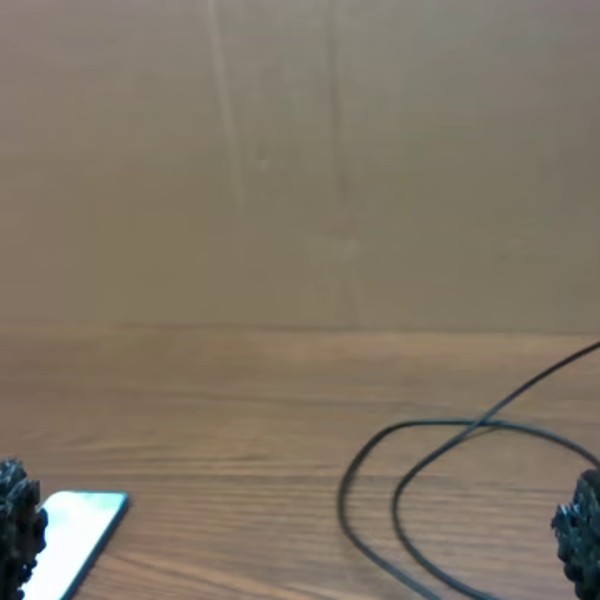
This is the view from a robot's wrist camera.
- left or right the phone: left
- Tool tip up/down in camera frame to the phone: down
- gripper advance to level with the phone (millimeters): 257
